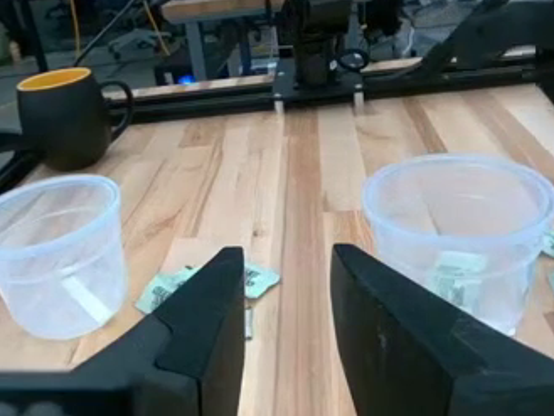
Operator: How far does the TCP still need to travel forward to reach the level of the cup @ 462,209 (metres)? Format: JSON
Robot: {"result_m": 0.205}
Operator: Whether the cup @ 462,209 is to the gripper's right. Format: JSON
Robot: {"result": true}
